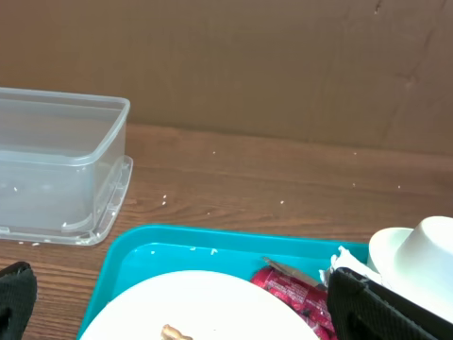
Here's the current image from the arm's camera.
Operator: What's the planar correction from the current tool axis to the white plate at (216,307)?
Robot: 1.1 inches right / 5.7 inches down.
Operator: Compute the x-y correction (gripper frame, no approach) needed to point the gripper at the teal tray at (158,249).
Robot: 1.0 inches left / 5.8 inches down.
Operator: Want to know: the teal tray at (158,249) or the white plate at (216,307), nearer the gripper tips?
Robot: The white plate.
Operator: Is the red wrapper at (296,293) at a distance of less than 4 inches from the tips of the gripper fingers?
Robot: No.
